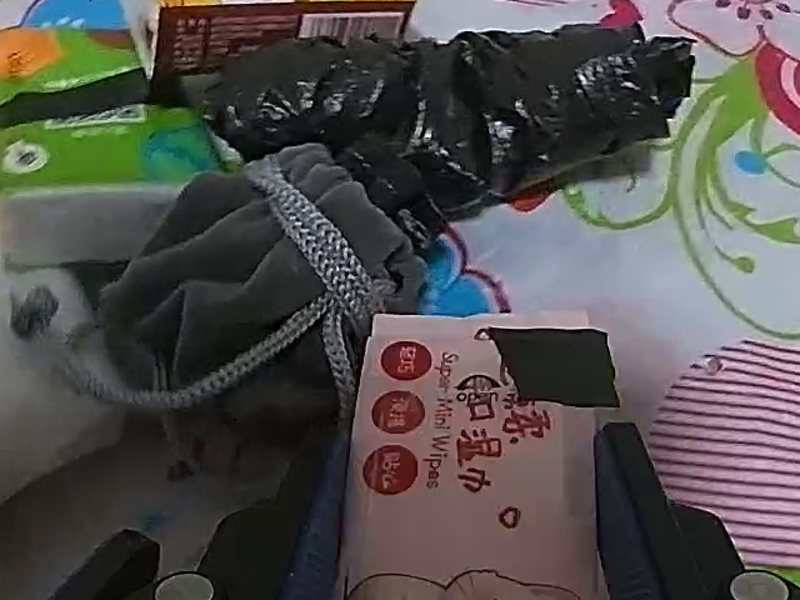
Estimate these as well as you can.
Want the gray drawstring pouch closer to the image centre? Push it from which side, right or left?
left
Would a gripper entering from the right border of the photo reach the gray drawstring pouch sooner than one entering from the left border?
no
